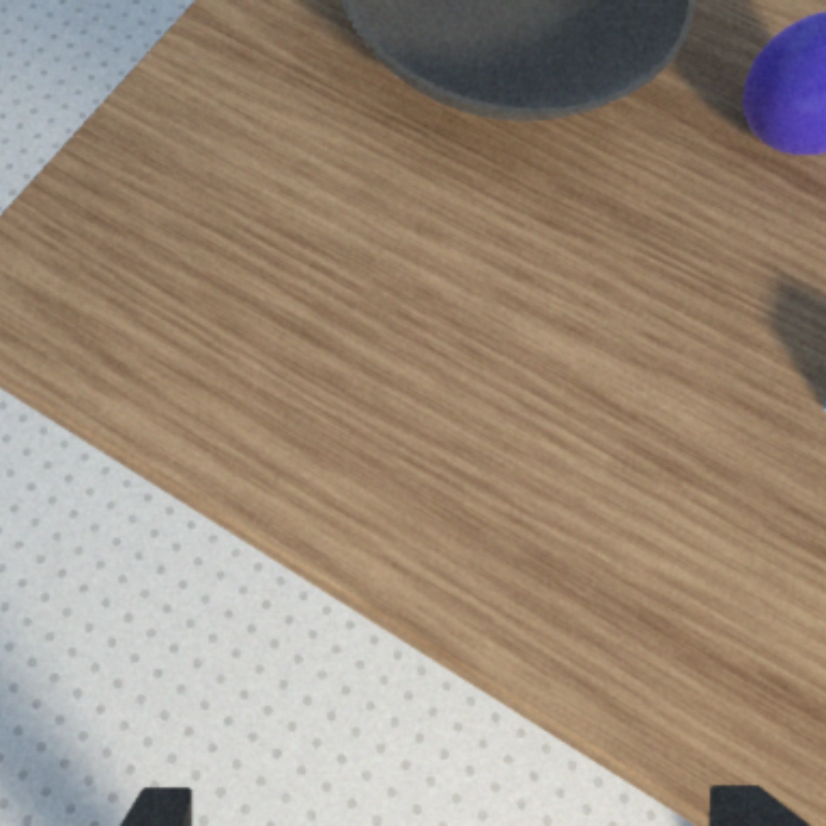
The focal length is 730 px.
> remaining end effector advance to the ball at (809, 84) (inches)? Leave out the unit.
8.4
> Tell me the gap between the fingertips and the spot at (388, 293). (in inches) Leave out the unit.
9.5
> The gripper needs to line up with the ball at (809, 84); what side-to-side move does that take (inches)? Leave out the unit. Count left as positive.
-7.5
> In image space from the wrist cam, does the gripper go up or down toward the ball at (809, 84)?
up
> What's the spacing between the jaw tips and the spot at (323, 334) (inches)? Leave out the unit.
8.9
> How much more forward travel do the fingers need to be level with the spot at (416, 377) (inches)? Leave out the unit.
8.1
